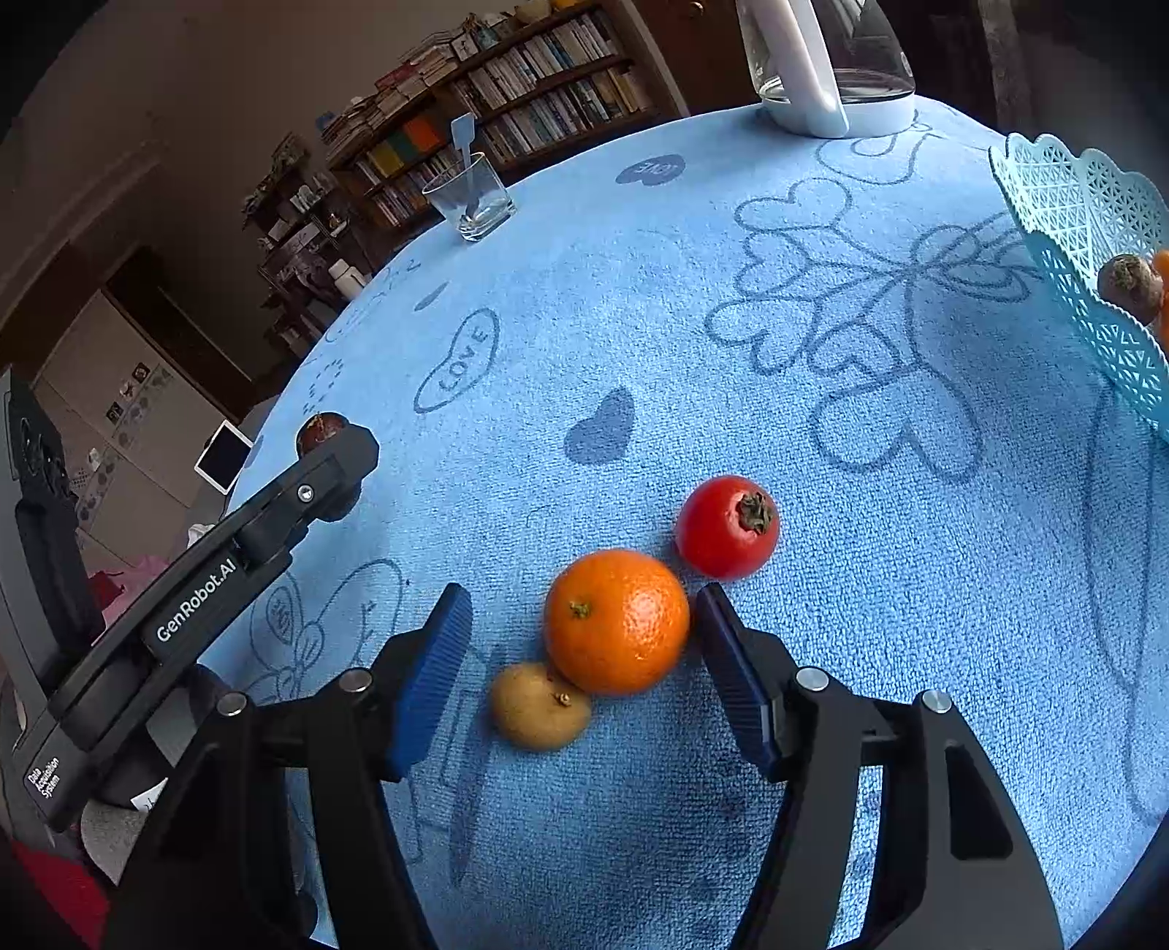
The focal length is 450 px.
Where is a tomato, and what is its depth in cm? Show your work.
Location: (728, 525)
Opposite edges: (700, 570), (757, 484)
Size in pixels = sqrt((757 - 700)^2 + (570 - 484)^2) = 103 px
True size ≈ 2.7 cm
Depth = focal length * true size / size in pixels = 450 * 2.7 / 103 = 11.8 cm
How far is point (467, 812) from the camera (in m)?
0.111
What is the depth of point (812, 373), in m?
0.145
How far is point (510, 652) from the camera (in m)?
0.143
